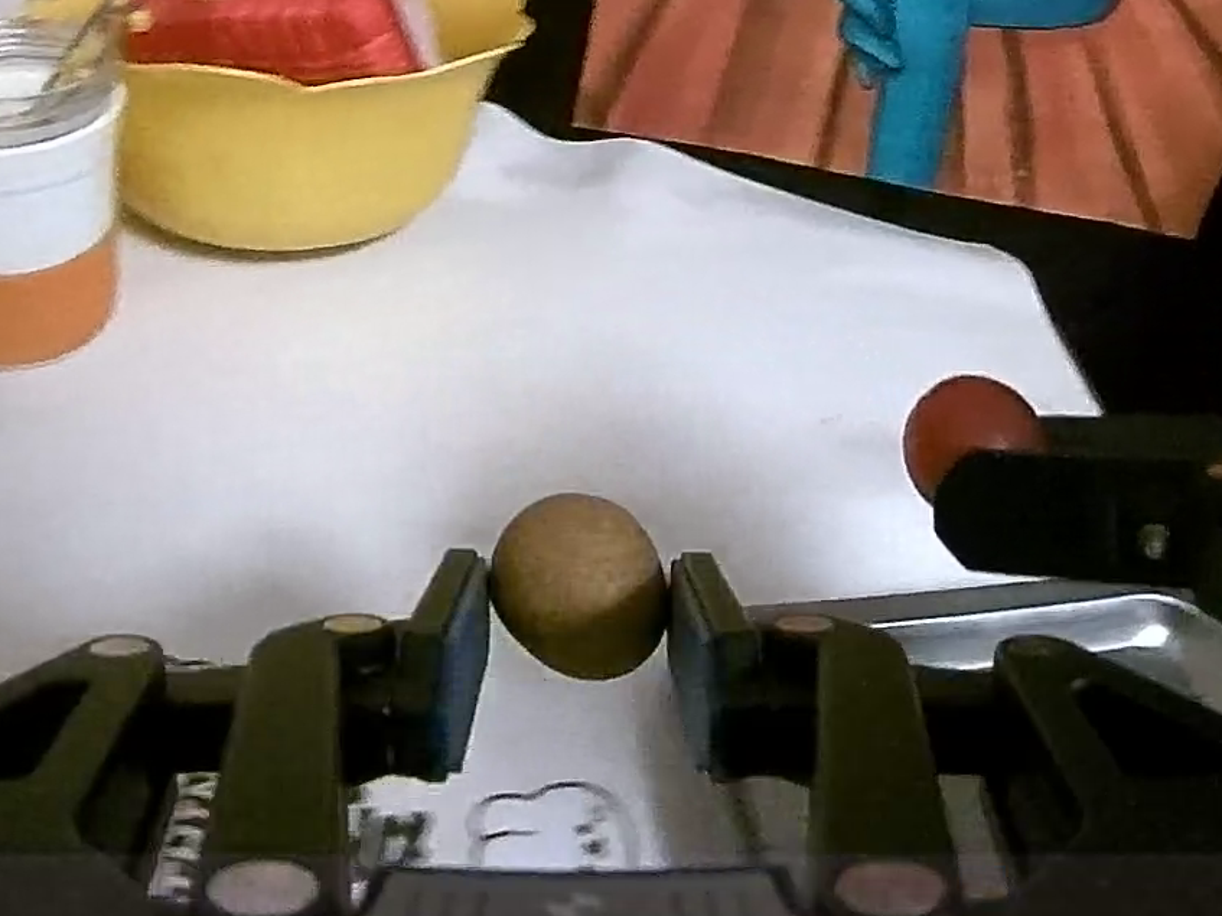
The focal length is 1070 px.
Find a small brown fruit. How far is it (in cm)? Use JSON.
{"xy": [579, 583], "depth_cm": 14.8}
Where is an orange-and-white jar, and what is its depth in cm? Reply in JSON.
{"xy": [13, 215], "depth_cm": 31.7}
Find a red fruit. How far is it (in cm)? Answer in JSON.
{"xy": [965, 424], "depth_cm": 16.2}
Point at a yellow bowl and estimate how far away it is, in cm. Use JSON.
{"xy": [309, 165], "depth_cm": 39.7}
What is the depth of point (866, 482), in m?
0.384
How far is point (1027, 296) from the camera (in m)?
0.539
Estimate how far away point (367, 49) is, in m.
0.405
